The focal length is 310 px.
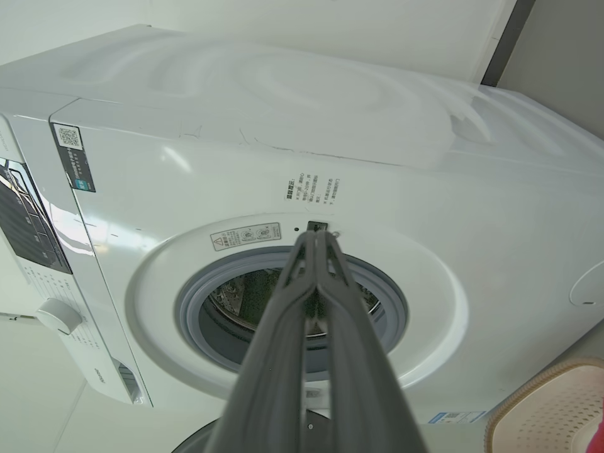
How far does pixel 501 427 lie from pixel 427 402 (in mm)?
147

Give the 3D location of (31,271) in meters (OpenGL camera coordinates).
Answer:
(-0.346, -0.057, -0.396)

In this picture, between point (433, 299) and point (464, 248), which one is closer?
point (464, 248)

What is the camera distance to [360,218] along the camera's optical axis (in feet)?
1.029

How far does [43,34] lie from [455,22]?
987mm

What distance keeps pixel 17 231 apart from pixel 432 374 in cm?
62.7

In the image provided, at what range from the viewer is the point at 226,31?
0.734 metres

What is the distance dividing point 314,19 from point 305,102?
0.472 m

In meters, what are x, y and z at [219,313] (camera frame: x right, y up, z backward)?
(-0.153, -0.160, -0.580)

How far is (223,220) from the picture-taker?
31.8cm

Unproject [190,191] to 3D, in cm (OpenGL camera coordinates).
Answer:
(-10.6, 3.3, -29.6)

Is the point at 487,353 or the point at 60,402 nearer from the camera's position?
the point at 487,353

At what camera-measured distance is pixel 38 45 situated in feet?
2.417

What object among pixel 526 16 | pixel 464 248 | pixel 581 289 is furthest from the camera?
pixel 526 16

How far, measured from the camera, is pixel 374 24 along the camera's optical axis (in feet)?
2.359

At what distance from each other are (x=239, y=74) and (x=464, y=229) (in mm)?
361

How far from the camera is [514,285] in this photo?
1.252 feet

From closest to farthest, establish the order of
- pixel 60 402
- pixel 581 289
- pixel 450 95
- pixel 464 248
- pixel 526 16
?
pixel 464 248 < pixel 581 289 < pixel 450 95 < pixel 526 16 < pixel 60 402

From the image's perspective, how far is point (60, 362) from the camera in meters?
1.004

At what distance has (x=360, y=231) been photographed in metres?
0.349

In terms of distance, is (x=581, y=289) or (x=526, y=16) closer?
(x=581, y=289)

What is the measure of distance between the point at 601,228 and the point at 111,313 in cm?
61.5

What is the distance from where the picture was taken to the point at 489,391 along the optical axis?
585 mm
